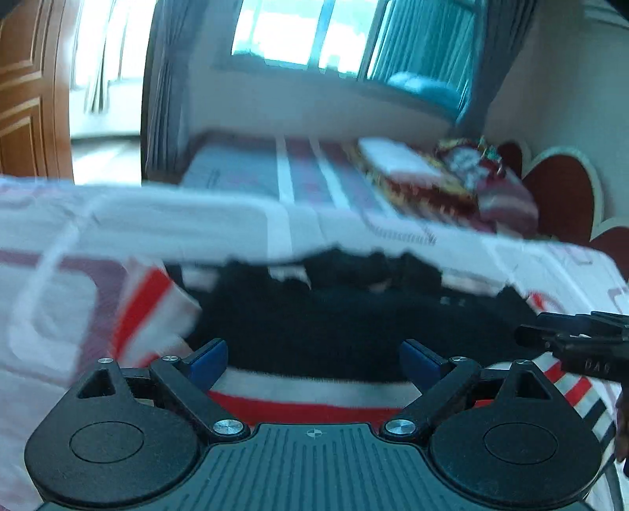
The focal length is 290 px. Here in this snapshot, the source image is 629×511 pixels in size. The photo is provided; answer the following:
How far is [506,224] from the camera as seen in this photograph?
131.7cm

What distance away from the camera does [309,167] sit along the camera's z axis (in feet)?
4.129

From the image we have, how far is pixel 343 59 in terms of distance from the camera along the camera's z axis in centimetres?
148.1

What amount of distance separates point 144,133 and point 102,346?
5.264 ft

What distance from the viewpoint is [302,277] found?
23.4 cm

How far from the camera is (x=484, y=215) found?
130.1 cm

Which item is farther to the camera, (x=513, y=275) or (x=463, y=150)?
(x=463, y=150)

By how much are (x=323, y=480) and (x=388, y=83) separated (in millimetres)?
1986

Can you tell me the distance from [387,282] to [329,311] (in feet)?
0.232

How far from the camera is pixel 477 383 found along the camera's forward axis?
0.084 m

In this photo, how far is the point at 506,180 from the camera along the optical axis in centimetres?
129.6

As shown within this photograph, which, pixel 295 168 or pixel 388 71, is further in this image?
pixel 388 71

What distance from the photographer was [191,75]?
47.36 inches

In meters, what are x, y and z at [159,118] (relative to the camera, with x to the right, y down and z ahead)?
(-0.813, -0.801, 1.204)

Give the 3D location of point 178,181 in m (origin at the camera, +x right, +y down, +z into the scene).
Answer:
(-0.746, -0.493, 1.398)

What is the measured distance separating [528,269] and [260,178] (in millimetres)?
924

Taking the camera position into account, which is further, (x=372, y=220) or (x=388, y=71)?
(x=388, y=71)

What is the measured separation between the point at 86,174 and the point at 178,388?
260.9cm

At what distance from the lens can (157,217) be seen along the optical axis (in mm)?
261

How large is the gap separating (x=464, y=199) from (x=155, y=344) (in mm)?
1410

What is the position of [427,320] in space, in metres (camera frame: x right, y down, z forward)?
(0.087, 0.037, 0.227)

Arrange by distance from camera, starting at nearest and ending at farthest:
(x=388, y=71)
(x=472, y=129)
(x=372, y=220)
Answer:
(x=372, y=220), (x=472, y=129), (x=388, y=71)

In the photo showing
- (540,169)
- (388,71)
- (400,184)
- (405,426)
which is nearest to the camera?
(405,426)
